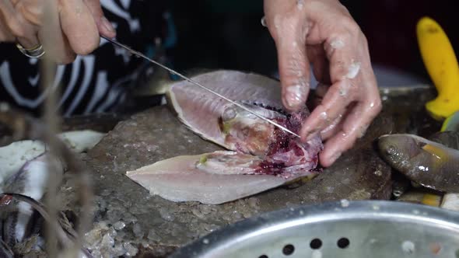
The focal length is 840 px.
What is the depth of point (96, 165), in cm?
62.1
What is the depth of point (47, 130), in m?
0.392
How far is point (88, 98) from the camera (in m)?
0.811
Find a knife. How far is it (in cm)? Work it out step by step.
Position in the image: (197, 84)
Edge pixels: (100, 36), (299, 137)
Apparent span = sqrt((299 - 100)**2 + (137 - 36)**2) = 223 px
Actual span ~ 16.6 cm
Depth = focal length * actual span / apparent span = 840 * 16.6 / 223 = 62.5 cm
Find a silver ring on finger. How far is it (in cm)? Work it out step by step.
Position in the image: (31, 50)
Edge pixels: (15, 46), (43, 53)
Apparent span = sqrt((43 - 15)**2 + (53 - 46)**2) = 29 px
Actual span ~ 2.2 cm
Depth = focal length * actual span / apparent span = 840 * 2.2 / 29 = 63.7 cm
